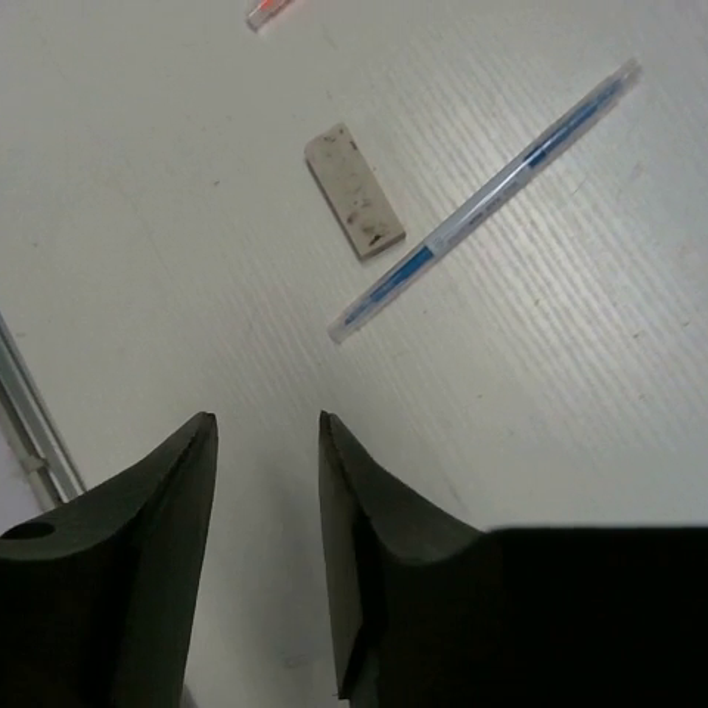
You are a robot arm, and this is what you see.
To grab the blue pen at <590, 109> from the side while staying clear of the dirty white eraser at <341, 170>, approach from its right or left side, camera's view? Answer: right
In photo terms, if a rope tied to the blue pen at <590, 109> is pulled rightwards, does the blue pen at <590, 109> move away from the centre or toward the centre? Answer: away from the centre
